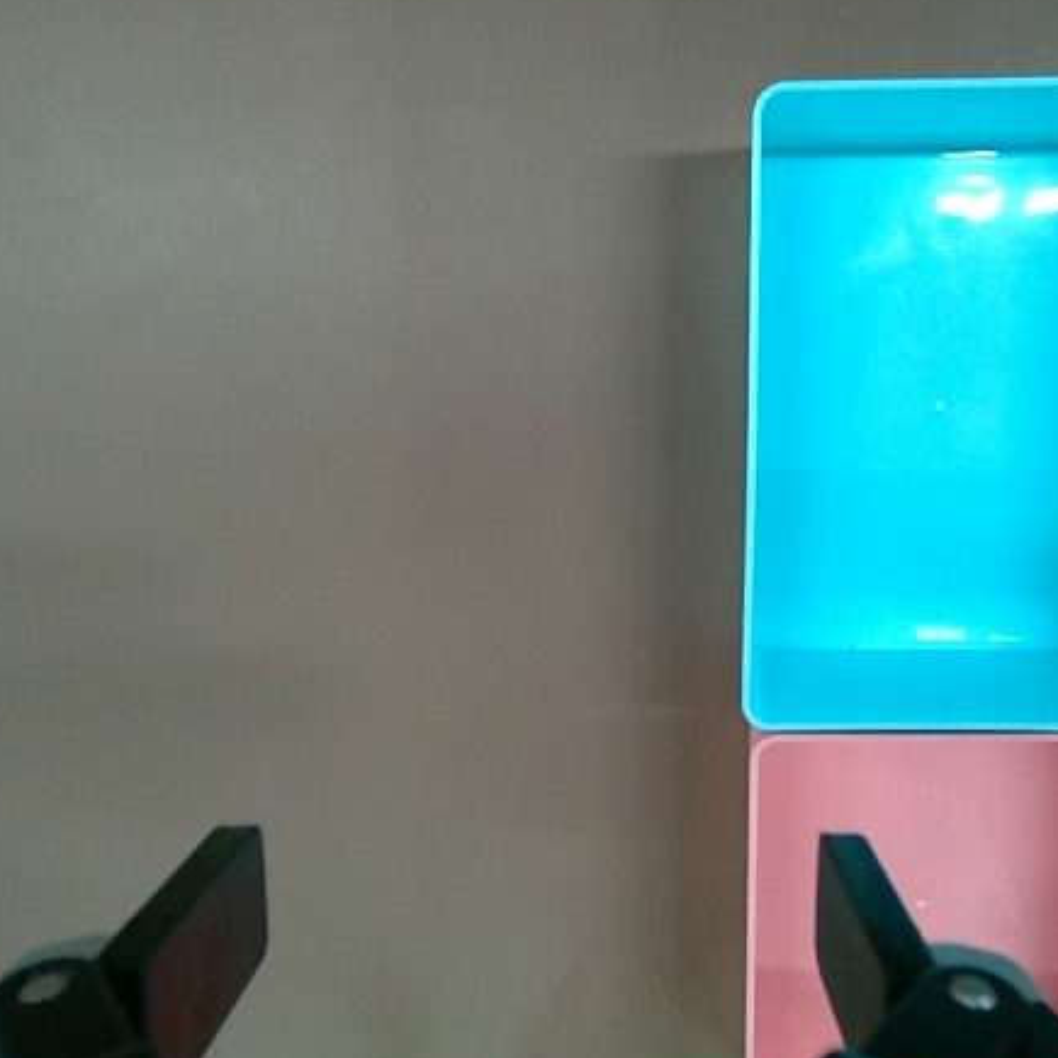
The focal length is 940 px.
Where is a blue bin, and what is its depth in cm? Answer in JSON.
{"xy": [1008, 266], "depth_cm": 54.2}
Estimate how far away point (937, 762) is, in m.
0.597
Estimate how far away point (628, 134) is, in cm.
53.7
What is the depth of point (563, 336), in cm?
56.0
